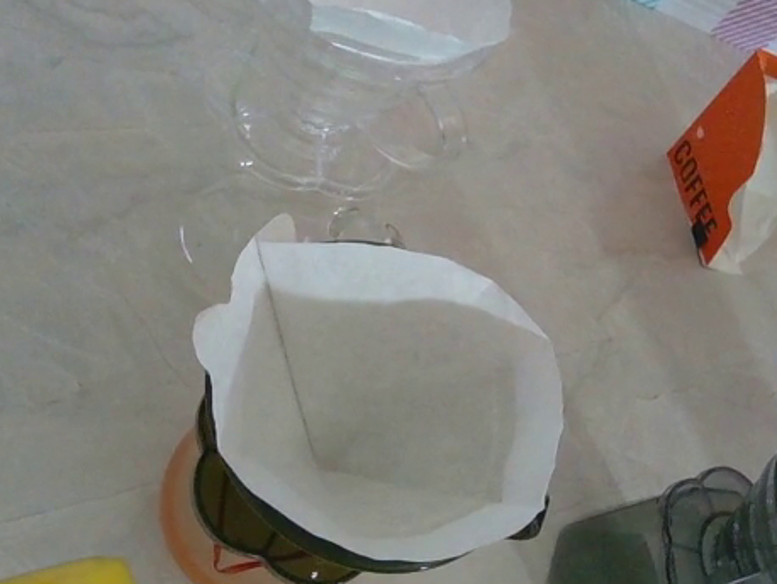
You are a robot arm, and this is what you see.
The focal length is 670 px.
**Question:** The coffee filter width?
**Answer:** 10.6 cm

**Question:** How far is the grey grinder from where the picture was taken?
**Answer:** 27.7 cm

